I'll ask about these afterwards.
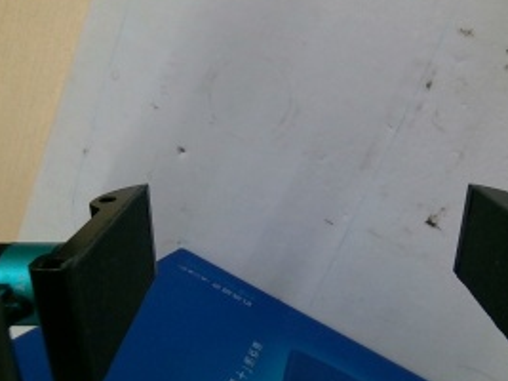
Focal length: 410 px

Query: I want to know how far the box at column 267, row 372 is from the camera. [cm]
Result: ~18.1 centimetres.
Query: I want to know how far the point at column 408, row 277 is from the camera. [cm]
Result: ~23.6 centimetres.
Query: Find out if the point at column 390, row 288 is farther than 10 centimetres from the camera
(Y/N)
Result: Y.
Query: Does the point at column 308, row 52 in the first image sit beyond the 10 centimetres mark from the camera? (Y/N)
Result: Y.
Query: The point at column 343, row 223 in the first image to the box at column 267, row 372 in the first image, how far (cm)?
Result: ~9.9 centimetres.
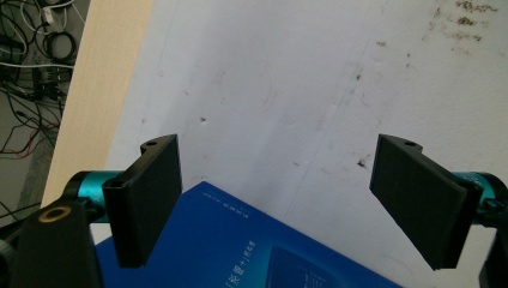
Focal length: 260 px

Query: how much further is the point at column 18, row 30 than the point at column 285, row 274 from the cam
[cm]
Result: ~94.1 centimetres.
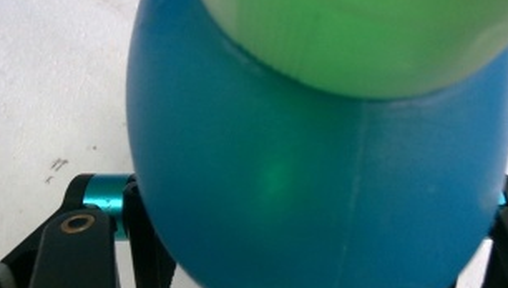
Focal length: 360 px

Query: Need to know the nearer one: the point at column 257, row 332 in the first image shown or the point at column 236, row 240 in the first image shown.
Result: The point at column 257, row 332 in the first image shown.
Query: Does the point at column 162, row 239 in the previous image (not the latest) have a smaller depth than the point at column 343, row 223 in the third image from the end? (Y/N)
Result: Y.
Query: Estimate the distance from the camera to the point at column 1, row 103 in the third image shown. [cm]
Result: ~21.2 centimetres.
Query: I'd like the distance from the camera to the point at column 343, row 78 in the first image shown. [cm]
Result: ~23.4 centimetres.
